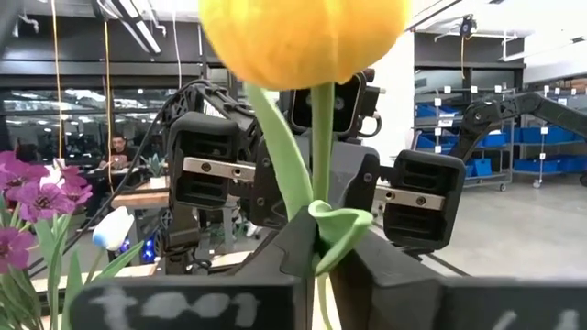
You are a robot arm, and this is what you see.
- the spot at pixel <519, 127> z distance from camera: 491cm
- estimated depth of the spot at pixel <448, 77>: 500cm
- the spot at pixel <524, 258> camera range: 253cm
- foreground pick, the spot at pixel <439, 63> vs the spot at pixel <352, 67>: the spot at pixel <352, 67>
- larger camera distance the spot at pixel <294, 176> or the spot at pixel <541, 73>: the spot at pixel <541, 73>
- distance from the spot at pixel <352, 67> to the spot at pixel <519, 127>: 613cm
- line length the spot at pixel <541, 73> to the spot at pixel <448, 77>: 144cm
